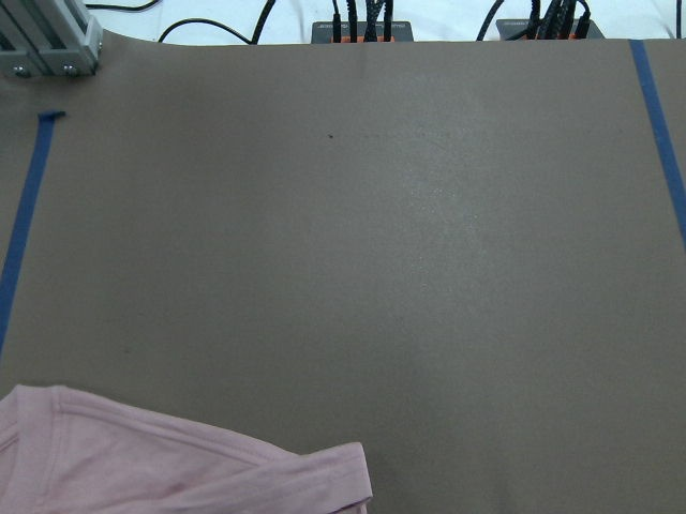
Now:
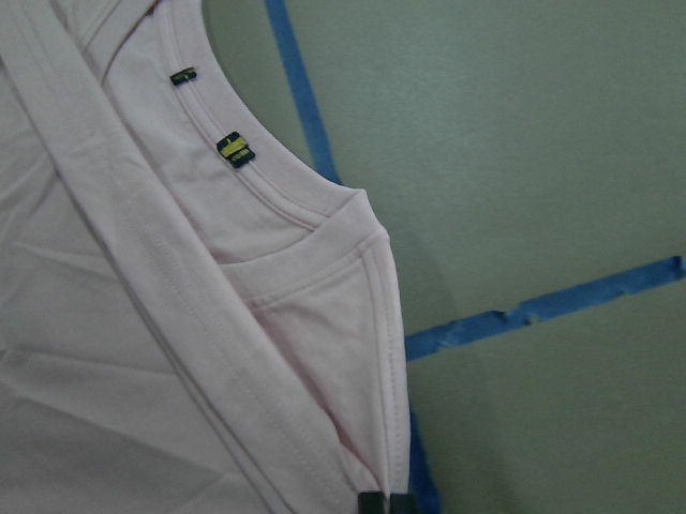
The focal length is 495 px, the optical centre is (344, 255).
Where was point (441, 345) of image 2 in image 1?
out of view
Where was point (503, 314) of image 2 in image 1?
out of view
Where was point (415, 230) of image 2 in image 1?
out of view
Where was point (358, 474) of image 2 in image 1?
out of view
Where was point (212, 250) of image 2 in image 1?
out of view
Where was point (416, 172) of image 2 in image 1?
out of view
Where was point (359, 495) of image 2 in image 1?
out of view
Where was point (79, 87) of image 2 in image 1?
out of view
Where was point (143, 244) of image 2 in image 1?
out of view
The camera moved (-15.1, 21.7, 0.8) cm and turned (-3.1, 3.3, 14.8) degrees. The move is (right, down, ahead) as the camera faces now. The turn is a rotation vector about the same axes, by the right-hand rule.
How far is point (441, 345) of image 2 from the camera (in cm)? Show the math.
Match in image 1: out of view, so can't triangulate
Estimated depth: about 19.7 cm
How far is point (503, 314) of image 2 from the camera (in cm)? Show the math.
Match in image 1: out of view, so can't triangulate
Estimated depth: about 20.1 cm
